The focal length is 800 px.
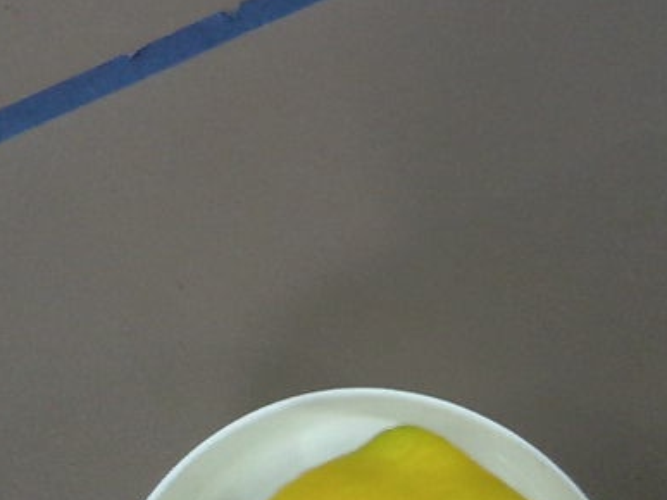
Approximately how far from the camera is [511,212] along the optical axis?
221mm

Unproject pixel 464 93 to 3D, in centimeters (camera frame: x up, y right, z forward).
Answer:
(4.4, 3.7, 22.6)

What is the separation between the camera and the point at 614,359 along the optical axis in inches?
8.49

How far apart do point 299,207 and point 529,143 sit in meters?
0.07

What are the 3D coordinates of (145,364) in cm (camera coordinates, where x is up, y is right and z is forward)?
(-3.2, -5.2, 22.6)

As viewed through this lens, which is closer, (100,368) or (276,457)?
(276,457)

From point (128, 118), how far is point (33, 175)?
0.03 metres

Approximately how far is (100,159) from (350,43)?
8.0cm

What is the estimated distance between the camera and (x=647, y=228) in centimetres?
21.8

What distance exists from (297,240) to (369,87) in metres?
0.05

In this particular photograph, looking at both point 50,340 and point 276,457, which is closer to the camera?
point 276,457

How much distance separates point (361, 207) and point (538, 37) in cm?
7.0

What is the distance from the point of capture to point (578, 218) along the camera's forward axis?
22.0 cm

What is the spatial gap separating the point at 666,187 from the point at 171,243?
0.455 ft

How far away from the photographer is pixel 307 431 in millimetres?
205

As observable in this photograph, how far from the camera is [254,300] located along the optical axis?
0.23m

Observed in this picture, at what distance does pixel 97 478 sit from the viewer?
0.22 meters

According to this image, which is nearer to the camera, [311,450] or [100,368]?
[311,450]

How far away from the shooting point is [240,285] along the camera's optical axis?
22.5cm

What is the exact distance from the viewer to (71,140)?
0.23m

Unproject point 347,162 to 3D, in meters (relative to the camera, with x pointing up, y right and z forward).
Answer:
(0.025, 0.004, 0.226)
